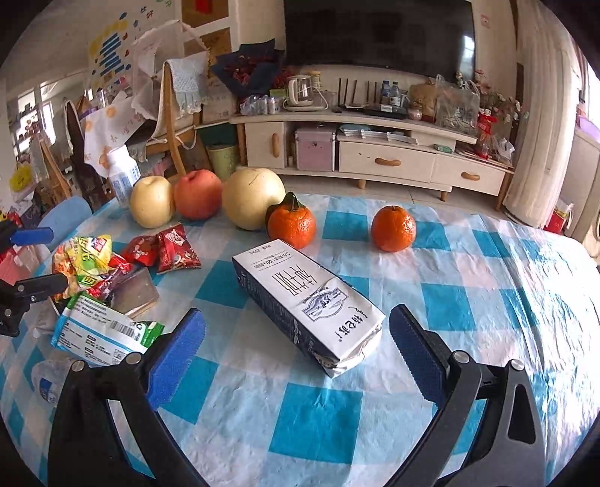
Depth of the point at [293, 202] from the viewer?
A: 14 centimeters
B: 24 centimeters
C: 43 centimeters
B

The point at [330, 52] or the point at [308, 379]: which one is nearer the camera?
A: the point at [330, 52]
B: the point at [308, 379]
B

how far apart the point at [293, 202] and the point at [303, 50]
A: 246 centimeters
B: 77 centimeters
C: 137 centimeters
C

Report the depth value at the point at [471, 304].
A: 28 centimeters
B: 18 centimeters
B

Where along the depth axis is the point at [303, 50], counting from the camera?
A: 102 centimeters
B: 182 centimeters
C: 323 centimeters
A

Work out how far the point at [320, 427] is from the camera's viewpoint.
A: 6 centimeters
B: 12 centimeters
B

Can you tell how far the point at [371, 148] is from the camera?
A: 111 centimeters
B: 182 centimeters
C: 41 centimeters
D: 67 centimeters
A

